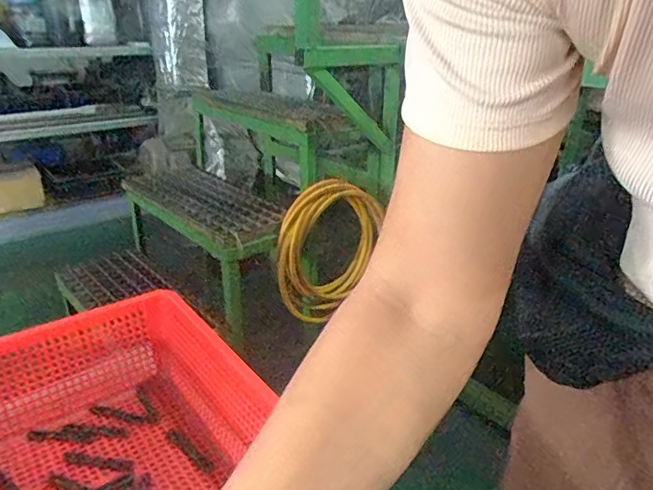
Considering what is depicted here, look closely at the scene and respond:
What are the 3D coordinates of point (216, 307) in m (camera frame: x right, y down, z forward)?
(-0.295, 0.167, 1.337)

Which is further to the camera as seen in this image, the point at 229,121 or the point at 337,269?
the point at 229,121

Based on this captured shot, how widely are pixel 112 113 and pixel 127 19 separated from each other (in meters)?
0.442

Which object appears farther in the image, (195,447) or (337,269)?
(337,269)

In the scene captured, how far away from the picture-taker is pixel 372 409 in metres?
0.261

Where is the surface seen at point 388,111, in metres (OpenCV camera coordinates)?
(0.167, -0.363, 1.356)

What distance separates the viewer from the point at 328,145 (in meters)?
1.316

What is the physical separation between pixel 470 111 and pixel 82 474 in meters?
0.456

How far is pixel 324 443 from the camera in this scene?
9.96 inches

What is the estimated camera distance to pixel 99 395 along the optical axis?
0.533 metres

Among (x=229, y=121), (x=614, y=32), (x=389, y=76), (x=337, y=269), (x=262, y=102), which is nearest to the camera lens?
(x=614, y=32)

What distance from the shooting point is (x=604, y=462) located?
0.403m

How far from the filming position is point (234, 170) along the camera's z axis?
7.155 feet

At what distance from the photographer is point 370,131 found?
1353 mm

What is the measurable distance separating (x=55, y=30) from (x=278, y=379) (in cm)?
202.7

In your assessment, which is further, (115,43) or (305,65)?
(115,43)

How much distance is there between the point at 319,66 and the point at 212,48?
140.1 centimetres

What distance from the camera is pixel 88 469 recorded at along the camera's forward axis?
0.460 meters

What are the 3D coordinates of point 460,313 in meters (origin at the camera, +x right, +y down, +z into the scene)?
(0.073, 0.037, 0.273)

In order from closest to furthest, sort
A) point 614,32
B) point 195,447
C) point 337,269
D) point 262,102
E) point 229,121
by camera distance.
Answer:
1. point 614,32
2. point 195,447
3. point 337,269
4. point 262,102
5. point 229,121

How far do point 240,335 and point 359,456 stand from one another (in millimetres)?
1052

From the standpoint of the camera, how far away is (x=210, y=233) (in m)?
1.210

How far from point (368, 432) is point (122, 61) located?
8.269ft
